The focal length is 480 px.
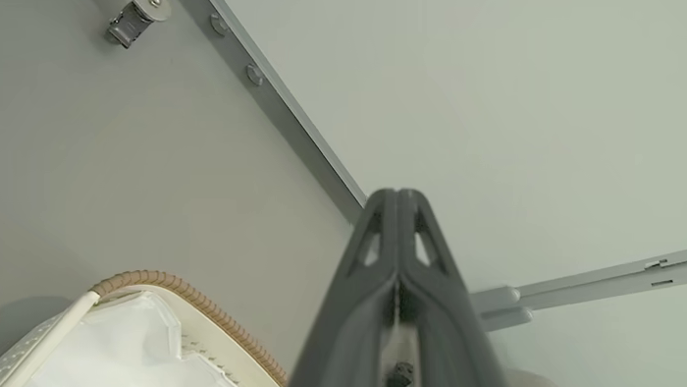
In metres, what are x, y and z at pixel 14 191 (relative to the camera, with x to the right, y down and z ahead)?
(-0.316, -0.003, 0.480)

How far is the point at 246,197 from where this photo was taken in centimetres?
72.7

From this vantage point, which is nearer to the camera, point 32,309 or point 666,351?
point 32,309

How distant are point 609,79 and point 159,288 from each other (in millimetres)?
584

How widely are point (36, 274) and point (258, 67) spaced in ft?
1.34

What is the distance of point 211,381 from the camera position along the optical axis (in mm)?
492

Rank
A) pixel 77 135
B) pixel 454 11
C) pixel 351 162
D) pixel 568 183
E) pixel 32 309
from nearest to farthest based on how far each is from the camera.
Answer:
pixel 32 309
pixel 77 135
pixel 454 11
pixel 568 183
pixel 351 162

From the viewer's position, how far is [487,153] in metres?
0.72

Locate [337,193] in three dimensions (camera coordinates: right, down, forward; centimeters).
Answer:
(-0.9, -0.1, 91.8)

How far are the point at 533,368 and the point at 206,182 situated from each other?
2.671 feet

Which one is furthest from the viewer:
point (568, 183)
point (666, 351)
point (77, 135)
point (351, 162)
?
point (666, 351)

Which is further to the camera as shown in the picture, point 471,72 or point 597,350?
point 597,350

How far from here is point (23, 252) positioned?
0.47m

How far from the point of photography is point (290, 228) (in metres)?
0.78

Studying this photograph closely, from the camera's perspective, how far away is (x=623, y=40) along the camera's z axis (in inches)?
22.25

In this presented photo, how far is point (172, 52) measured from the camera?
68.9cm

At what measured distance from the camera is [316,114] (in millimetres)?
761

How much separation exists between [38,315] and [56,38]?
305 millimetres

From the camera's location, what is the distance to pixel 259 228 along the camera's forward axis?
0.73 metres

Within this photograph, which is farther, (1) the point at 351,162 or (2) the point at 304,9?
(1) the point at 351,162

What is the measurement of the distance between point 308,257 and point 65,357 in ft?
1.40

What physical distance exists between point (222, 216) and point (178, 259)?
0.10 m

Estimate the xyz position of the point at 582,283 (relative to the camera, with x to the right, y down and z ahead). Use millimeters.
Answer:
(438, 164, 848)
